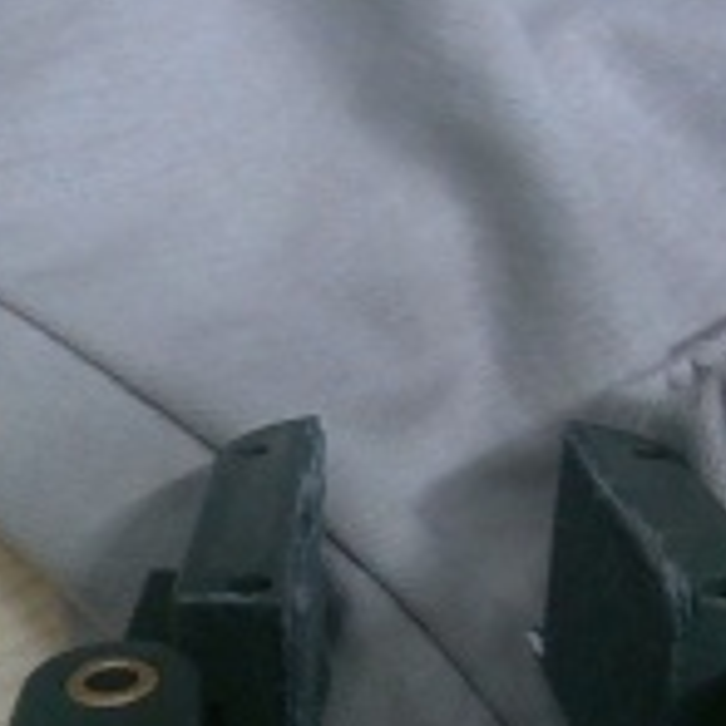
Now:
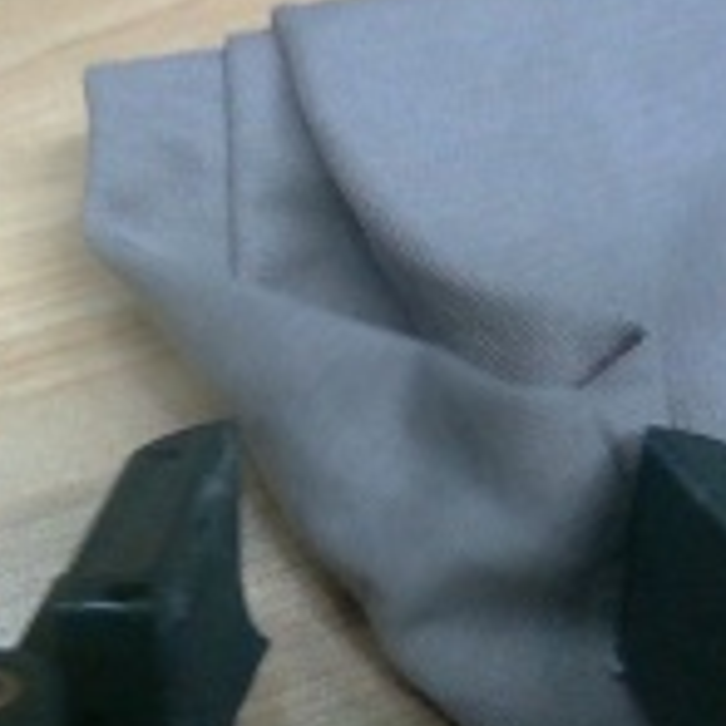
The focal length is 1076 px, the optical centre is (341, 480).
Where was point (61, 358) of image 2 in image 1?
out of view
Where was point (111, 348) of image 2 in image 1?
out of view
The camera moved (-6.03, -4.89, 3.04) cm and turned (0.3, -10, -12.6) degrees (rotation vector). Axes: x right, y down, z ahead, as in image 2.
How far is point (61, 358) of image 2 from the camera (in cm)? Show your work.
Same point in image 1: out of view, so can't triangulate
Depth ~ 13.3 cm
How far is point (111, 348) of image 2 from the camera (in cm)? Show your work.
Same point in image 1: out of view, so can't triangulate
Depth ~ 13.4 cm
